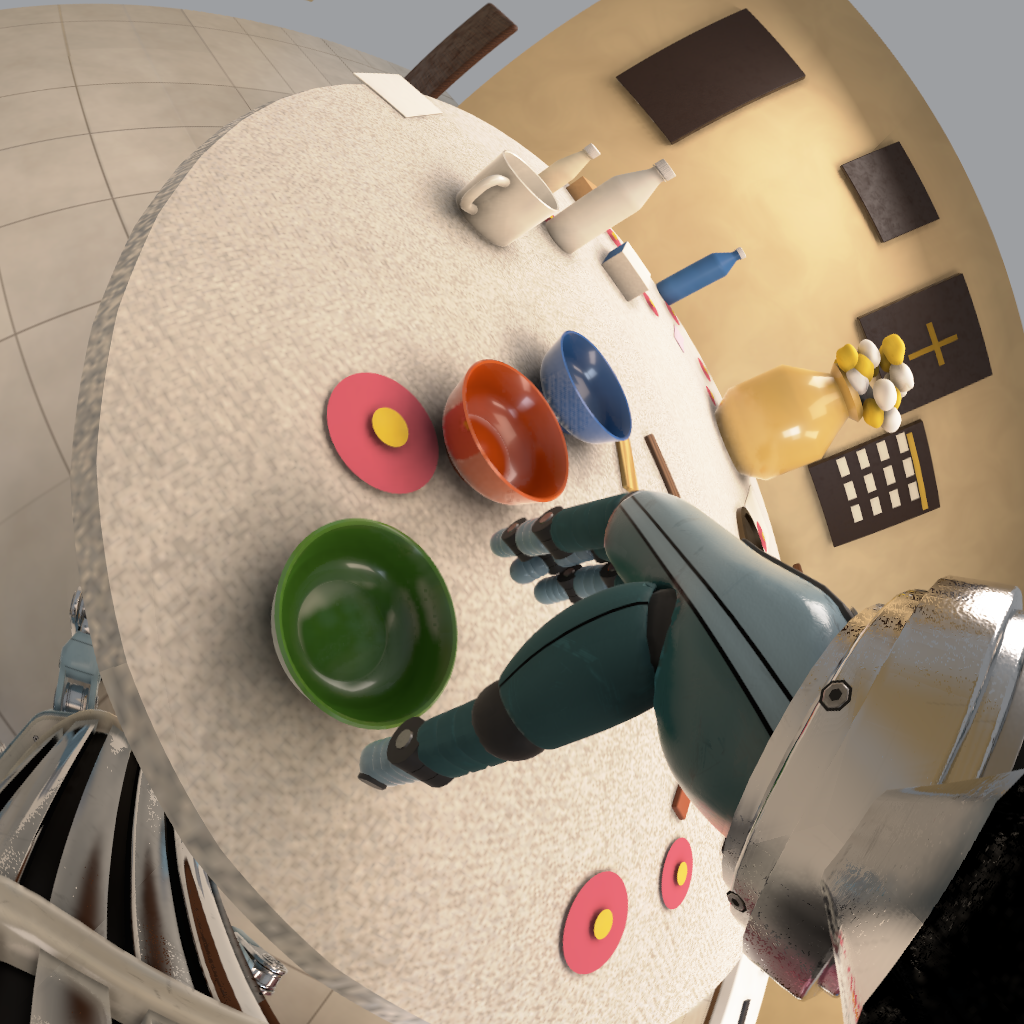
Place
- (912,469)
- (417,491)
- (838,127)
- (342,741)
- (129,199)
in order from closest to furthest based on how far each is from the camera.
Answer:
(342,741), (417,491), (129,199), (838,127), (912,469)

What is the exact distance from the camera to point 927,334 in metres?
1.639

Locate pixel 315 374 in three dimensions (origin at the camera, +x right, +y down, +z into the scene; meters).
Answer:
(-0.103, -0.072, 0.220)

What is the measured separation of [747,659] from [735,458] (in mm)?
1122

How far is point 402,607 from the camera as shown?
0.203 m

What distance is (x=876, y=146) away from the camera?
1306 mm

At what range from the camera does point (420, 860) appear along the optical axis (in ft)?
0.552

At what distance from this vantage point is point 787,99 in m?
1.397

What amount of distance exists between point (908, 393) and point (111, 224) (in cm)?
346.8

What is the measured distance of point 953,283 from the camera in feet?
4.660

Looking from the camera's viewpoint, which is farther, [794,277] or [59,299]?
[794,277]

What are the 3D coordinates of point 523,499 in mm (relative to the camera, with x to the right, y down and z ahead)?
(6, -7, 259)

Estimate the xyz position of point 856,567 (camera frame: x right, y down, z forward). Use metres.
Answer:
(2.357, 0.380, 2.527)

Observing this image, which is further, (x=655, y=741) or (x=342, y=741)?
(x=655, y=741)

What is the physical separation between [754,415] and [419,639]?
1.016 meters

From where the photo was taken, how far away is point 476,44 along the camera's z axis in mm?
900

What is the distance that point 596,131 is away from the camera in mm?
1926

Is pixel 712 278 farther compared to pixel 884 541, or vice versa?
pixel 884 541

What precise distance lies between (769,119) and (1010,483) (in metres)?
2.654

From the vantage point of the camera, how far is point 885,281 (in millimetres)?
1679

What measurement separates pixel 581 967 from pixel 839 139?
3033 millimetres

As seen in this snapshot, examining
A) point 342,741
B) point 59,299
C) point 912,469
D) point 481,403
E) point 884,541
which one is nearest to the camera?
point 342,741

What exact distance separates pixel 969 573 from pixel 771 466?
2892mm
